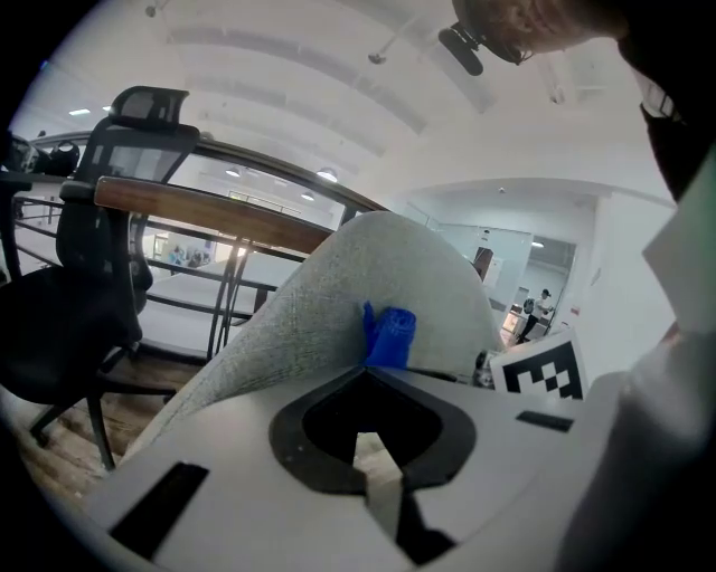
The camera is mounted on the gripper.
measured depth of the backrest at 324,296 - 12 centimeters.
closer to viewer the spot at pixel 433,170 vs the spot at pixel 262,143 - The spot at pixel 433,170.
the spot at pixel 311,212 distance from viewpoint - 608 centimeters.
